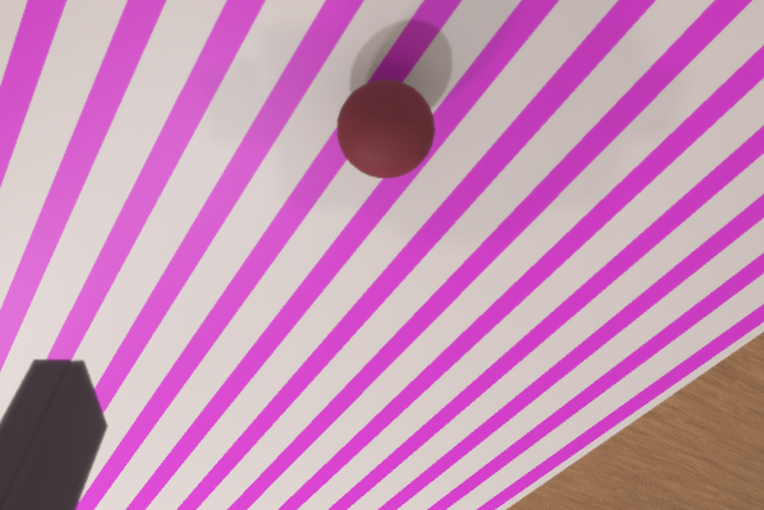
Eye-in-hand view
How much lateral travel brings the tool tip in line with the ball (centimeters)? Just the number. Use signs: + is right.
-0.6
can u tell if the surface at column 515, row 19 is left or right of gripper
right
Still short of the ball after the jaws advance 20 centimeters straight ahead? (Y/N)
N
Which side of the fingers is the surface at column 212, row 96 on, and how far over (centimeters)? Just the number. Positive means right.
-6.8
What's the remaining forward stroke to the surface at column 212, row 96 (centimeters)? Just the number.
15.2
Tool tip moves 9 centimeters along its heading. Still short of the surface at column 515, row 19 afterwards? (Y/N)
Y
